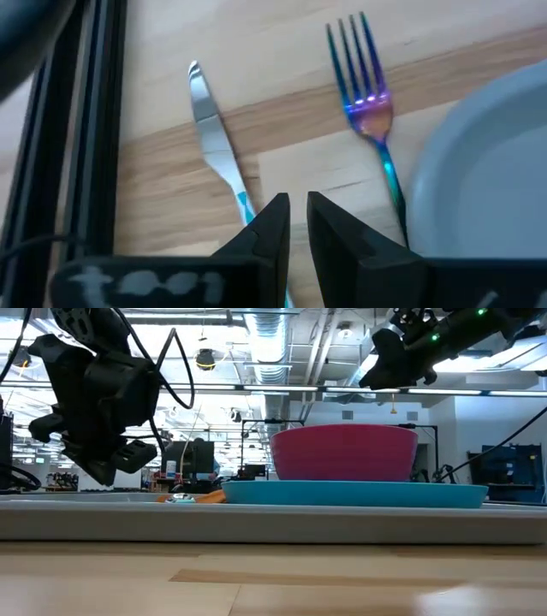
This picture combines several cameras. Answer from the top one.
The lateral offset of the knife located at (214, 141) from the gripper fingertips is 5.1 cm left.
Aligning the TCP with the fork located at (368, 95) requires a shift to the right.
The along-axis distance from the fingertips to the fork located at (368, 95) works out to 6.2 cm.
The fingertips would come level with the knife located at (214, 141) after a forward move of 8.0 cm.
